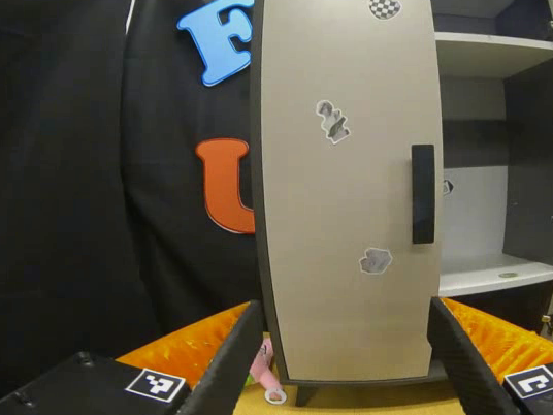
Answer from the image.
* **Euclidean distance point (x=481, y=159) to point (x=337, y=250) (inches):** 17.8
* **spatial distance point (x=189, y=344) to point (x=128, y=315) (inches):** 35.8
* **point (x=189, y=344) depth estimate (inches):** 4.6
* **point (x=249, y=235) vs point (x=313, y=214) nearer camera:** point (x=313, y=214)
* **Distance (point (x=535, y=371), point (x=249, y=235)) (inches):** 35.4
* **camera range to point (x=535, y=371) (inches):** 2.4
